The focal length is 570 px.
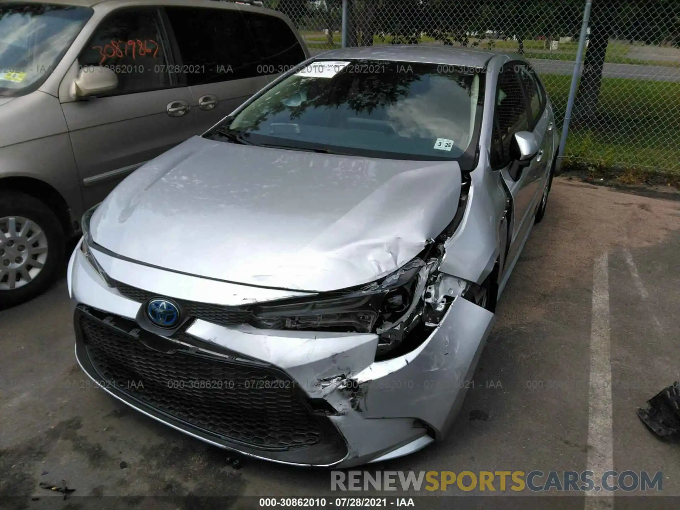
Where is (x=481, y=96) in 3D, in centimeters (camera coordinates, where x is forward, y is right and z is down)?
(338, 84, -95)

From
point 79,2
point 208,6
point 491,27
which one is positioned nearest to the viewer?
point 79,2

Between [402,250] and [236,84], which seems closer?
[402,250]

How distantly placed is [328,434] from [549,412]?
131 centimetres

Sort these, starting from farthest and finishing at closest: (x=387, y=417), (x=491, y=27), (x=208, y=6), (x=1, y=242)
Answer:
(x=491, y=27) > (x=208, y=6) > (x=1, y=242) > (x=387, y=417)

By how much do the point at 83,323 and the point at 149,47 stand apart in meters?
2.70

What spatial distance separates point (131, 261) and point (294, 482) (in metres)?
1.16

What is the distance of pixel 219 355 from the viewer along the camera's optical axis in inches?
84.3

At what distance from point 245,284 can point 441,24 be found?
712 centimetres

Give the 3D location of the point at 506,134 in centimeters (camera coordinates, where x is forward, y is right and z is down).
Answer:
(349, 103, -75)

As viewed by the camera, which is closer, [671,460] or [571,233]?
[671,460]

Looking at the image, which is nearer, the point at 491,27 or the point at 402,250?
the point at 402,250

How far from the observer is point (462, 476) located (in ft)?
8.10

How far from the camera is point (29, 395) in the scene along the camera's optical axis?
2.89 meters

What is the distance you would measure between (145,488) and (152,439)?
30cm

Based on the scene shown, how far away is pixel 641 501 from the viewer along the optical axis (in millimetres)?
2389

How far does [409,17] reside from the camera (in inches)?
319

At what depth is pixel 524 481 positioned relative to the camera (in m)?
2.46

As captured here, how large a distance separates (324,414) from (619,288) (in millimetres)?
3034

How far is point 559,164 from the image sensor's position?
6246 millimetres

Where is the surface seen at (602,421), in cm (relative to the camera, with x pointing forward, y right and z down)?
(284, 132, 84)

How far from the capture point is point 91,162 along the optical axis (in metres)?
3.93

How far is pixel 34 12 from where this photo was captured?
4.11m
